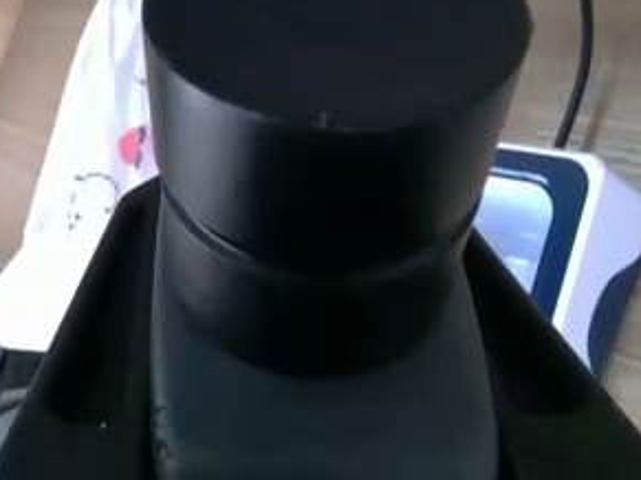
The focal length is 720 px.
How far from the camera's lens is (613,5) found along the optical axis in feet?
1.221

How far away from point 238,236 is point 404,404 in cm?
2.8

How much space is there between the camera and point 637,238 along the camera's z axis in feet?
1.065

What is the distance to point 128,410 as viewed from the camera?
0.080 metres

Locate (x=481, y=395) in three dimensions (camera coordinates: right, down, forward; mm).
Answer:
(18, 18, 85)

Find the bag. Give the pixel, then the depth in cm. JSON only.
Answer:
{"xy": [102, 177], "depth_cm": 49.7}

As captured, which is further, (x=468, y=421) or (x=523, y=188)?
(x=523, y=188)

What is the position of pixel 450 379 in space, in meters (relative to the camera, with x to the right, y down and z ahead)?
(0.014, 0.016, 0.085)

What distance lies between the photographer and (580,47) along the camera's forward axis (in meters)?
0.378

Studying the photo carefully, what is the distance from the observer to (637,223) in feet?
1.058

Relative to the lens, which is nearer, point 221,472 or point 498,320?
point 221,472

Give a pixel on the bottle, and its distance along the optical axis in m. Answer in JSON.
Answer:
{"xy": [320, 177], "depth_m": 0.063}

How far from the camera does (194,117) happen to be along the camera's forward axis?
0.063 m

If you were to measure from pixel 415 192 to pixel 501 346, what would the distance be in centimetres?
4.1

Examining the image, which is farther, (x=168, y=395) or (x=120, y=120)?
(x=120, y=120)

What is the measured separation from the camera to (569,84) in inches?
14.83

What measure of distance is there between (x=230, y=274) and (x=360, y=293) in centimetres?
1.3

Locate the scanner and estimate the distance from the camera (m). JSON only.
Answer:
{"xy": [582, 243], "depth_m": 0.301}

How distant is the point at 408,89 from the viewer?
63 mm

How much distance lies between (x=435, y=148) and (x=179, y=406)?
0.128 ft
